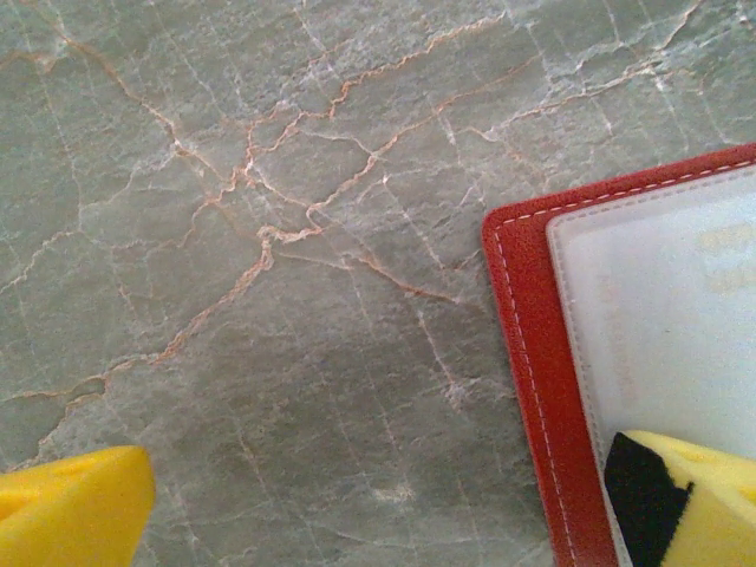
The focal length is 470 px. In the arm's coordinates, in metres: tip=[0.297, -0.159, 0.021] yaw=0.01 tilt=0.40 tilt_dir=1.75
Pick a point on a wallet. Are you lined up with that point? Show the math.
Wallet: pixel (623, 277)
Going straight down, the gripper lands at: (382, 434)
Offset right in the image: about 0.048 m
Offset up in the image: about 0.036 m
Image right, in the arm's axes = (cos(yaw), sin(yaw)) = (cos(0.01), sin(0.01)) = (1.000, 0.010)
Image up, in the arm's axes = (-sin(yaw), cos(yaw)) = (-0.010, 1.000)
Move = offset right * image right + offset up * image up = 0.048 * (1.000, 0.010) + 0.036 * (-0.010, 1.000) = (0.048, 0.036) m
Goal = tip + move = (0.297, -0.159) + (0.048, 0.036) = (0.345, -0.123) m
Length of the move = sqrt(0.048^2 + 0.036^2) = 0.060 m
Lined up (within 0.02 m)? 0.060 >= 0.02, so no
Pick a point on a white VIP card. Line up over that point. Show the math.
White VIP card: pixel (655, 266)
Going straight down, the gripper lands at: (382, 434)
Offset right in the image: about 0.054 m
Offset up in the image: about 0.037 m
Image right, in the arm's axes = (cos(yaw), sin(yaw)) = (cos(0.01), sin(0.01)) = (1.000, 0.010)
Image up, in the arm's axes = (-sin(yaw), cos(yaw)) = (-0.010, 1.000)
Move = offset right * image right + offset up * image up = 0.054 * (1.000, 0.010) + 0.037 * (-0.010, 1.000) = (0.054, 0.038) m
Goal = tip + move = (0.297, -0.159) + (0.054, 0.038) = (0.351, -0.121) m
Length of the move = sqrt(0.054^2 + 0.038^2) = 0.066 m
Lined up before moving (within 0.02 m)? 0.066 >= 0.02, so no
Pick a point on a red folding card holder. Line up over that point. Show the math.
Red folding card holder: pixel (515, 242)
Going straight down, the gripper lands at: (382, 434)
Offset right in the image: about 0.029 m
Offset up in the image: about 0.043 m
Image right, in the arm's axes = (cos(yaw), sin(yaw)) = (cos(0.01), sin(0.01)) = (1.000, 0.010)
Image up, in the arm's axes = (-sin(yaw), cos(yaw)) = (-0.010, 1.000)
Move = offset right * image right + offset up * image up = 0.029 * (1.000, 0.010) + 0.043 * (-0.010, 1.000) = (0.029, 0.043) m
Goal = tip + move = (0.297, -0.159) + (0.029, 0.043) = (0.326, -0.116) m
Length of the move = sqrt(0.029^2 + 0.043^2) = 0.052 m
Lined up before moving (within 0.02 m)? 0.052 >= 0.02, so no
